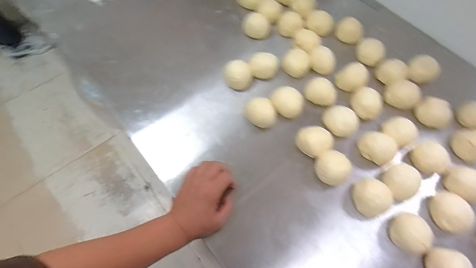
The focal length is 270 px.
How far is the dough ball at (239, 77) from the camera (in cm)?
56.3
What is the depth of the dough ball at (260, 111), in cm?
52.9
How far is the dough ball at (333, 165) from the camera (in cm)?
47.4
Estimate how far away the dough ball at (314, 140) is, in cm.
49.7
